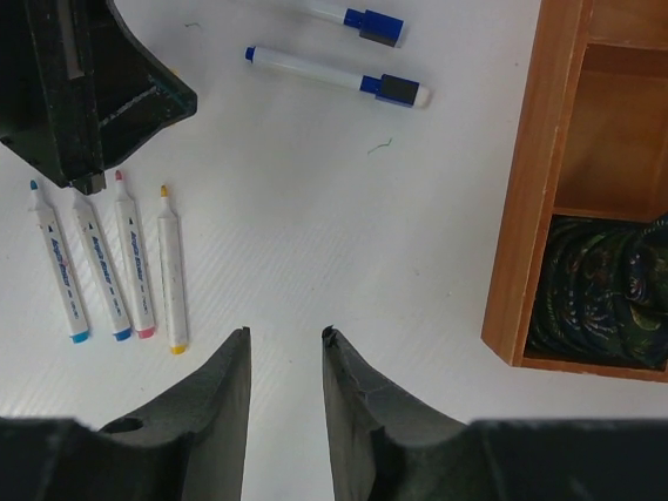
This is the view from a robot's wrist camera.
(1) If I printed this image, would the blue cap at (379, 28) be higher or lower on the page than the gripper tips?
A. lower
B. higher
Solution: B
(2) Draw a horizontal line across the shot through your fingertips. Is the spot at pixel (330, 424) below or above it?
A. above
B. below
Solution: B
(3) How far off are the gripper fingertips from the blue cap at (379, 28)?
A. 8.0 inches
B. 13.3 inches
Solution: A
